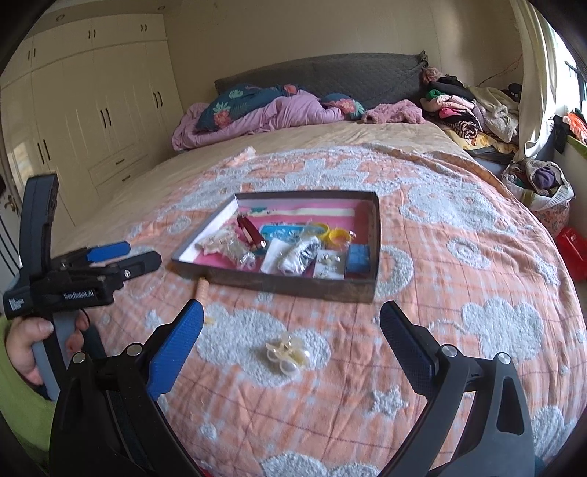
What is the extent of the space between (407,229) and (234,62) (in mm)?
2635

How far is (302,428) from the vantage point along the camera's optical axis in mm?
153

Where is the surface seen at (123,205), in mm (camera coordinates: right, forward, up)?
(-772, 812, 163)

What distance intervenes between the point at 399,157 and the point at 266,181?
0.441 m

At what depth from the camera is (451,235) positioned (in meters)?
0.304

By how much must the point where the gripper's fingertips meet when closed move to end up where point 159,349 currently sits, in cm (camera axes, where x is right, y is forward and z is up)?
(-5.2, -6.1, -0.5)

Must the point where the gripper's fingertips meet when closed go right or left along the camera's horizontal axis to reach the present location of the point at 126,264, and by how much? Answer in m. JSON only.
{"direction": "left", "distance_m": 0.132}

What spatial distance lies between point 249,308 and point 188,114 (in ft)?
6.271

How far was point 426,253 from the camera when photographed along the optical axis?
0.932ft

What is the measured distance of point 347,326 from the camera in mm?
233

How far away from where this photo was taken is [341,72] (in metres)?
1.554

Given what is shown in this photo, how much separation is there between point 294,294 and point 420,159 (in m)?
0.595

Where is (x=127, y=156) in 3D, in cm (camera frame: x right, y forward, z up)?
(-177.5, 184.0, 91.4)

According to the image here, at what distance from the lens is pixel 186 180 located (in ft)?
2.687

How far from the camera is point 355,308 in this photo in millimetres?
250

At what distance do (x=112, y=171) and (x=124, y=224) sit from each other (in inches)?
71.06

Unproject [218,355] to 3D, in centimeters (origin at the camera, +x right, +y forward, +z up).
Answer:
(-8.5, 22.7, -13.2)

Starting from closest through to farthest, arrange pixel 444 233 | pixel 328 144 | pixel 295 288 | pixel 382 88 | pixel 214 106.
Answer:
pixel 295 288 < pixel 444 233 < pixel 328 144 < pixel 214 106 < pixel 382 88

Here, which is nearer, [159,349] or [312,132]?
[159,349]

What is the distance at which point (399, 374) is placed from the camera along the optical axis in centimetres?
17.1

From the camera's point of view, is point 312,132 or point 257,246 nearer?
point 257,246

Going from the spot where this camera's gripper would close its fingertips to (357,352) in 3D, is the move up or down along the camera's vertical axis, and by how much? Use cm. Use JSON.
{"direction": "down", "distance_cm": 7.8}

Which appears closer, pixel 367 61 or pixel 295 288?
pixel 295 288

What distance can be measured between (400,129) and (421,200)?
2.816ft

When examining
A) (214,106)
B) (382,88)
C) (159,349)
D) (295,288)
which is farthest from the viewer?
(382,88)

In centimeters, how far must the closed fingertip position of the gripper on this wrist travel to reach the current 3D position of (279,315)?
14.5

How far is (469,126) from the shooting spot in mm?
992
